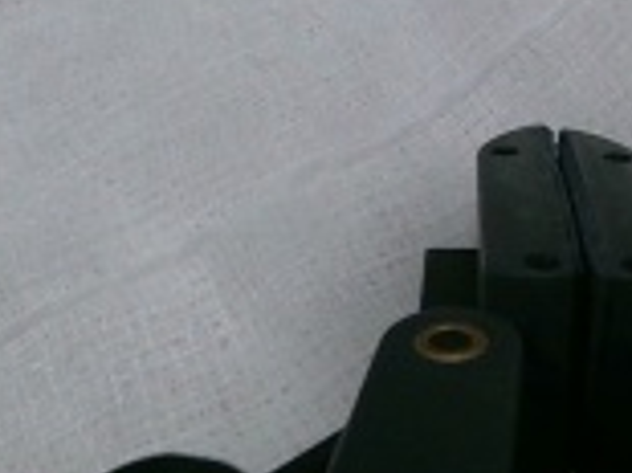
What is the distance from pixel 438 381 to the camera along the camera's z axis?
0.215ft

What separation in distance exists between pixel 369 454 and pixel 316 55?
0.248 ft

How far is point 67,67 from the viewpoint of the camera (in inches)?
5.14

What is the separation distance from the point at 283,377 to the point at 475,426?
4.2 cm

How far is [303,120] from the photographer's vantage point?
0.12 m

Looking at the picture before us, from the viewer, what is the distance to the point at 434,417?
0.06m

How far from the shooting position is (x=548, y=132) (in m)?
0.10

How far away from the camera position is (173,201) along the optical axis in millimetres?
114

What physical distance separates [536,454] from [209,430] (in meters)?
0.04

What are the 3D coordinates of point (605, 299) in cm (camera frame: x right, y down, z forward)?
(2.4, 0.5, 7.2)

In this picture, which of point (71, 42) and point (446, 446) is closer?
point (446, 446)

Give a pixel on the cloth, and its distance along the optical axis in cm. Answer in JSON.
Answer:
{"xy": [230, 34], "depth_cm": 12.9}

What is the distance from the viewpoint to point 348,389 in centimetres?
9.8

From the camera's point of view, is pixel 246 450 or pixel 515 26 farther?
pixel 515 26

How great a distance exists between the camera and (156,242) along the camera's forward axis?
0.365 ft

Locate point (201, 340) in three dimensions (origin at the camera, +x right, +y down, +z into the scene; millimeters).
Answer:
(-12, 12, 104)

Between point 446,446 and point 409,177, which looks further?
point 409,177

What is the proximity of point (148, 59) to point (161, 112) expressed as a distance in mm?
11
